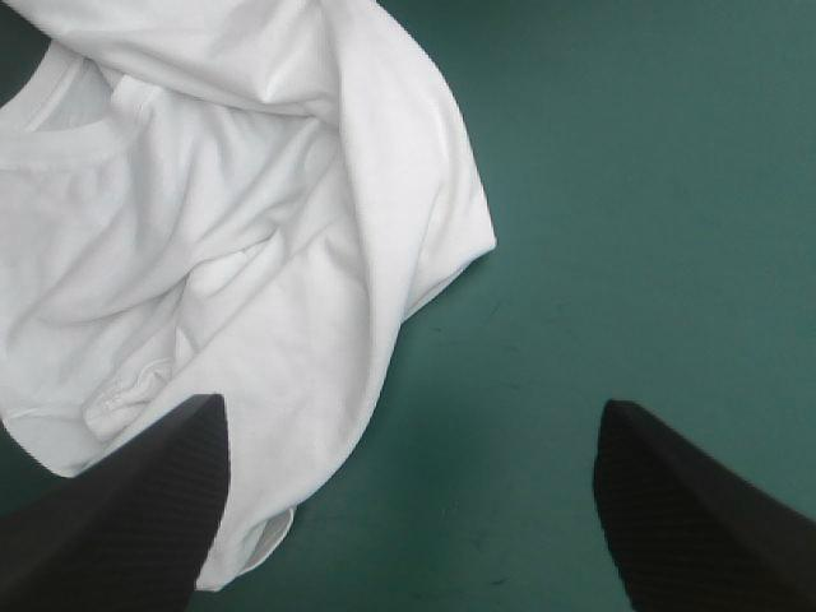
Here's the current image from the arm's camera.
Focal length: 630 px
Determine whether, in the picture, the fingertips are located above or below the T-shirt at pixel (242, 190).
below
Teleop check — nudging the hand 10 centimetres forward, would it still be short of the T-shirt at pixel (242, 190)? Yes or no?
yes
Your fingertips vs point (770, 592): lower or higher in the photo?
higher
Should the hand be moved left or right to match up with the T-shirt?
left
